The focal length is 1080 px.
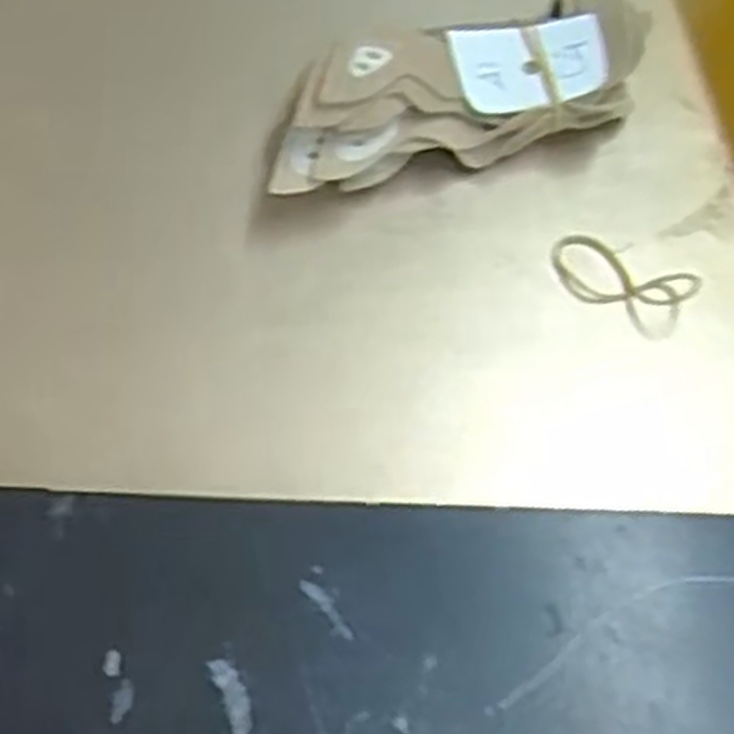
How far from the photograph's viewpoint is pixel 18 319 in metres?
0.363

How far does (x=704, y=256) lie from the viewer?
38.9 centimetres

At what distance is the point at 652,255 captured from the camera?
388 millimetres

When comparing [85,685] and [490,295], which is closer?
[85,685]

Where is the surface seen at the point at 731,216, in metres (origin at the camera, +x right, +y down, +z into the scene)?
(0.130, -0.054, 0.397)

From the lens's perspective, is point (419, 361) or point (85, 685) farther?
point (419, 361)

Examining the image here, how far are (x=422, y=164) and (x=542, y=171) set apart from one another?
0.045 meters

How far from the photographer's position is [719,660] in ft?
0.996

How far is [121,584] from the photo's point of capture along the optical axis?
298 millimetres

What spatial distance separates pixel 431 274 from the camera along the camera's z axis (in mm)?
379

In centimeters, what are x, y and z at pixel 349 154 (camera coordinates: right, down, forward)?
(-0.6, -7.3, 37.3)

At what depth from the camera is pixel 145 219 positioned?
0.384m

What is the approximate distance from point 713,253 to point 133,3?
0.817ft

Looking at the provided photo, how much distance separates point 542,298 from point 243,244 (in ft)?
0.344

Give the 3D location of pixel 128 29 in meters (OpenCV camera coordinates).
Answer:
(-0.096, -0.136, 0.431)

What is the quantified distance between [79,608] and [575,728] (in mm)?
138

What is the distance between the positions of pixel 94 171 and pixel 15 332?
71 mm

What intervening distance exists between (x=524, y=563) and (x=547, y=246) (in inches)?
4.89

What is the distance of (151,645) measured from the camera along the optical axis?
11.48 inches

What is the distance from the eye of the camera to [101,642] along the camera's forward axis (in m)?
0.290

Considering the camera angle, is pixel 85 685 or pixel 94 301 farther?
pixel 94 301
